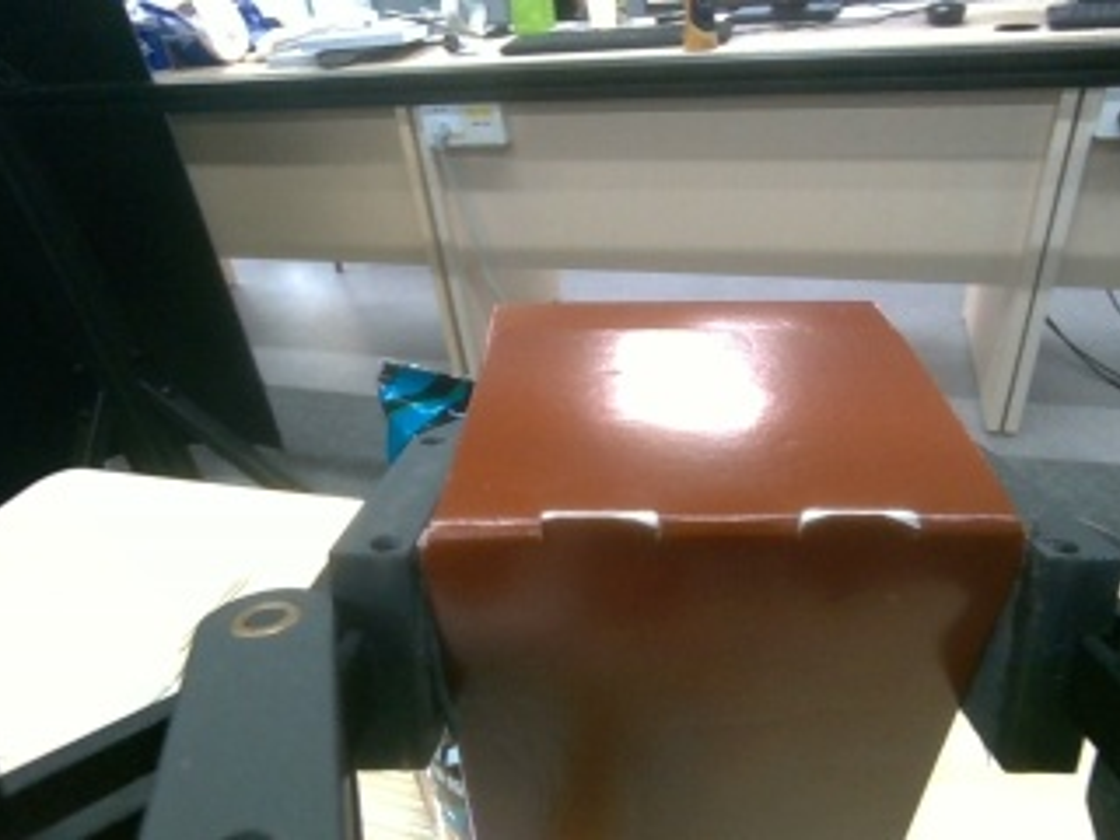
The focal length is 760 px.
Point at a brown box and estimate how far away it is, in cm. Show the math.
Pixel: (726, 533)
Edge pixels: (428, 572), (1013, 572)
Size in the image = 1013 - 428 = 585 px
Physical size ≈ 5.4 cm
Distance from the camera = focal length · physical size / size in the image = 760 · 5.4 / 585 = 7.0 cm
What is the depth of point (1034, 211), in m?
1.277
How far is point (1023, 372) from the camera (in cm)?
144.6
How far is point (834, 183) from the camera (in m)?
1.341
